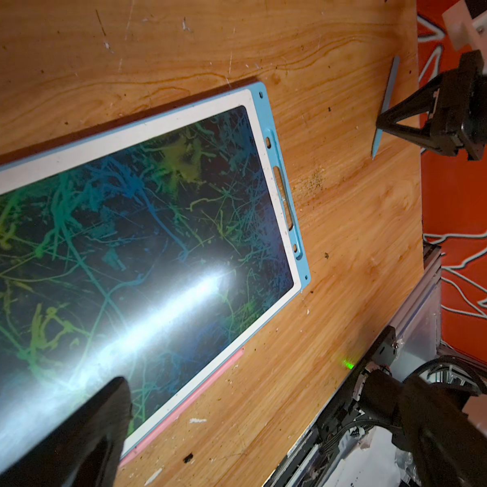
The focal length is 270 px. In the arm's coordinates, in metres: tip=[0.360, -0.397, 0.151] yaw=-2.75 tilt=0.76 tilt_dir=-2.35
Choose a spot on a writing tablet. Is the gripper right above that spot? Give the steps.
Writing tablet: pixel (84, 252)
Spot straight below the gripper: (146, 288)
Gap right in the picture ≈ -0.033 m
Gap up in the picture ≈ 0.029 m
Picture right, in the arm's axes = (cos(yaw), sin(yaw)) = (cos(-2.75), sin(-2.75)) = (-0.924, -0.382)
Picture up, in the arm's axes = (-sin(yaw), cos(yaw)) = (0.382, -0.924)
Move = gap right · picture right + gap up · picture up = -0.033 · (-0.924, -0.382) + 0.029 · (0.382, -0.924) = (0.042, -0.014) m
Goal = tip + move = (0.360, -0.397) + (0.042, -0.014) = (0.402, -0.411) m
Length of the move = √(0.042² + (-0.014)²) = 0.044 m
Lined up (within 0.02 m)? 0.044 ≥ 0.02, so no
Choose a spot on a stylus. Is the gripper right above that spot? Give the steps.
Stylus: pixel (388, 96)
Spot straight below the gripper: (146, 288)
Gap right in the picture ≈ 0.302 m
Gap up in the picture ≈ 0.162 m
Picture right, in the arm's axes = (cos(yaw), sin(yaw)) = (cos(-2.75), sin(-2.75)) = (-0.924, -0.382)
Picture up, in the arm's axes = (-sin(yaw), cos(yaw)) = (0.382, -0.924)
Move = gap right · picture right + gap up · picture up = 0.302 · (-0.924, -0.382) + 0.162 · (0.382, -0.924) = (-0.217, -0.265) m
Goal = tip + move = (0.360, -0.397) + (-0.217, -0.265) = (0.143, -0.662) m
Length of the move = √((-0.217)² + (-0.265)²) = 0.343 m
Lined up (within 0.02 m)? 0.343 ≥ 0.02, so no
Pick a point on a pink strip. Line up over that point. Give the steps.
Pink strip: pixel (205, 386)
Spot straight below the gripper: (146, 288)
Gap right in the picture ≈ 0.040 m
Gap up in the picture ≈ -0.093 m
Picture right, in the arm's axes = (cos(yaw), sin(yaw)) = (cos(-2.75), sin(-2.75)) = (-0.924, -0.382)
Picture up, in the arm's axes = (-sin(yaw), cos(yaw)) = (0.382, -0.924)
Move = gap right · picture right + gap up · picture up = 0.040 · (-0.924, -0.382) + (-0.093) · (0.382, -0.924) = (-0.072, 0.071) m
Goal = tip + move = (0.360, -0.397) + (-0.072, 0.071) = (0.288, -0.326) m
Length of the move = √((-0.072)² + 0.071²) = 0.101 m
Lined up before the move (within 0.02 m)? 0.101 ≥ 0.02, so no
